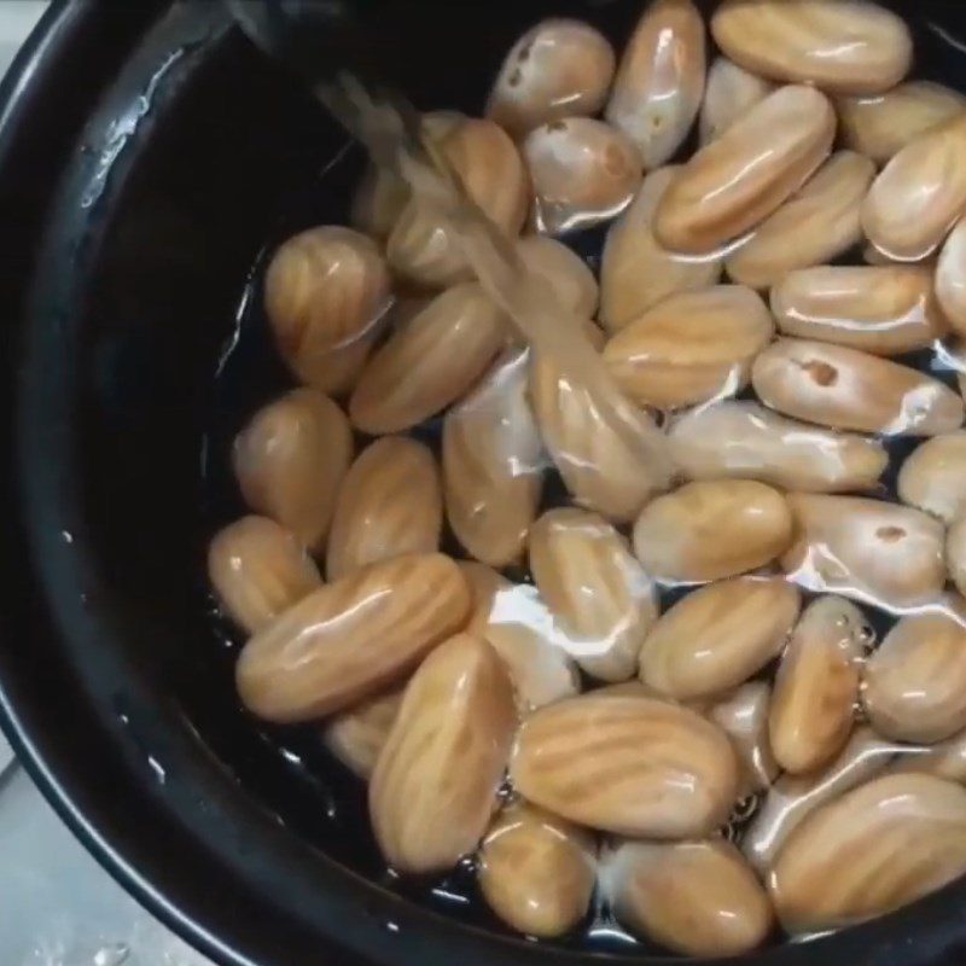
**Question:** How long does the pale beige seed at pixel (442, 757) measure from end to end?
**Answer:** Estimated 3.2 centimeters.

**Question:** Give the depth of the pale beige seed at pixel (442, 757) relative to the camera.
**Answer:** I'd estimate 31.9 centimeters.

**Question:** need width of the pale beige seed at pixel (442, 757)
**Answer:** Roughly 1.6 centimeters.

